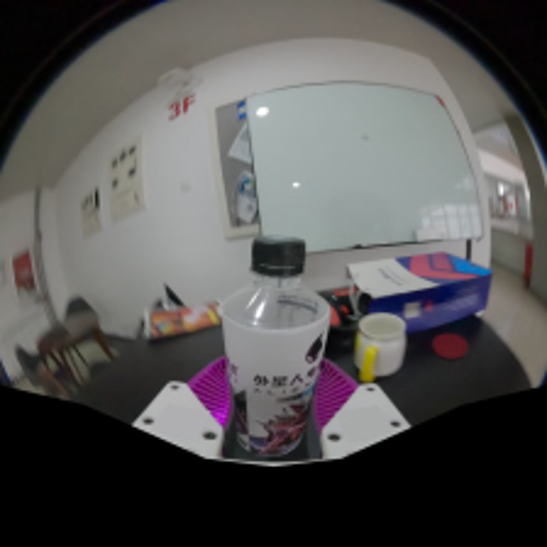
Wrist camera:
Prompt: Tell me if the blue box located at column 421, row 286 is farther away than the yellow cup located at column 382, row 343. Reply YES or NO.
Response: YES

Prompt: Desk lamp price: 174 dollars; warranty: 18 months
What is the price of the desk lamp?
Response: The desk lamp costs 174 dollars.

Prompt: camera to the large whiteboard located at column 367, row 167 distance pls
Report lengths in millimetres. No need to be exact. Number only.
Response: 790

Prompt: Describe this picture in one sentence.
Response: A gripper is in front of a bottle with a black cap on a dark table, with a mug, a colourful box and a wall-mounted board behind it.

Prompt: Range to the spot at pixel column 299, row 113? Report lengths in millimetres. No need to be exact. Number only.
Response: 808

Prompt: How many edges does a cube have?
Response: A cube has 12 edges.

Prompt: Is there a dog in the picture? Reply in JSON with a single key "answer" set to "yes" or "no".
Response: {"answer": "no"}

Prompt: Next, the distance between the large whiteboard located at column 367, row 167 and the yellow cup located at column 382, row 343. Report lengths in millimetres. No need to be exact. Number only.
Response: 801

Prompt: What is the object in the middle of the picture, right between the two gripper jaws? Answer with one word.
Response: Bottle

